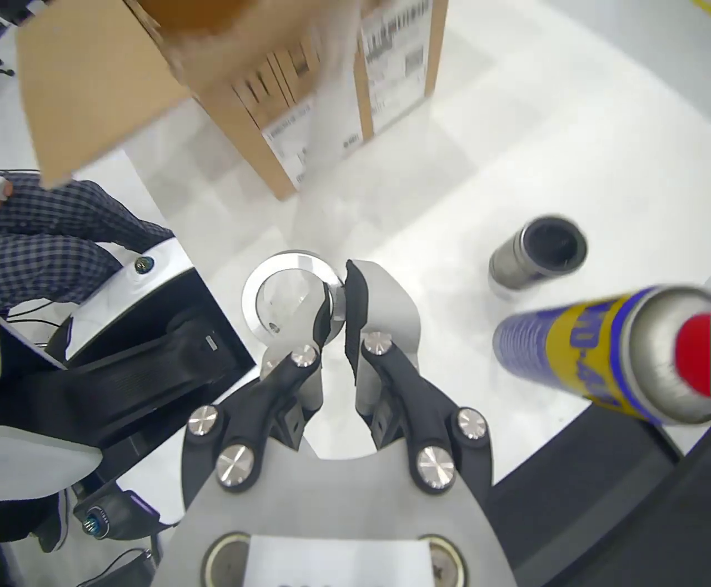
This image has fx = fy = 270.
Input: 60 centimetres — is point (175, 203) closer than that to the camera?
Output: Yes
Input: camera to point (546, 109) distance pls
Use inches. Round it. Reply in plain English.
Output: The distance between the lens and point (546, 109) is 12 inches.
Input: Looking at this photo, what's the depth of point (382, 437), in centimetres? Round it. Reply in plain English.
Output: The camera sees point (382, 437) at a depth of 8 centimetres.
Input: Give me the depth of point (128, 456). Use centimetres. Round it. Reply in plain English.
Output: The distance from the camera to point (128, 456) is 68 centimetres.
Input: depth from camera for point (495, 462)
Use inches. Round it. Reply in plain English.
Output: The camera is separated from point (495, 462) by 9 inches.
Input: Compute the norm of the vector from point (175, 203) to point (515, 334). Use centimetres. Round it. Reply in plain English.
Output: A straight line from point (175, 203) to point (515, 334) would be 43 centimetres long.
